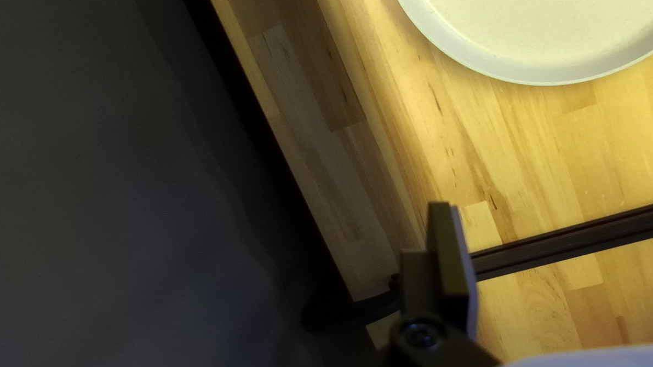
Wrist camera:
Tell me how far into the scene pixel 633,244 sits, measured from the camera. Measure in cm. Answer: approximately 45.4cm
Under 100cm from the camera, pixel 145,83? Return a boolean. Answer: true
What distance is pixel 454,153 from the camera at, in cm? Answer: approximately 47.5cm
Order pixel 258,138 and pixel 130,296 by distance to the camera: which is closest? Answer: pixel 130,296
